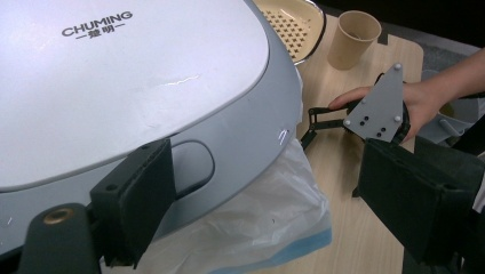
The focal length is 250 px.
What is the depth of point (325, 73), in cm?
46.6
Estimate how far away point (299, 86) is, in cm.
14.1
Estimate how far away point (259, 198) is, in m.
0.13
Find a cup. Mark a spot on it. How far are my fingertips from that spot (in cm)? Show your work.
Where the fingertips would meet: at (263, 153), depth ≈ 11.4 cm
Cup: at (357, 31), depth ≈ 45.0 cm
Ahead = object depth - fingertip depth = 45.0 - 11.4 = 33.6 cm
Right of the fingertips ≈ 20.0 cm
Down from the fingertips ≈ -20.1 cm
Distance = √(ahead² + right² + down²) = √(33.6² + 20.0² + (-20.1)²) = 44.0 cm
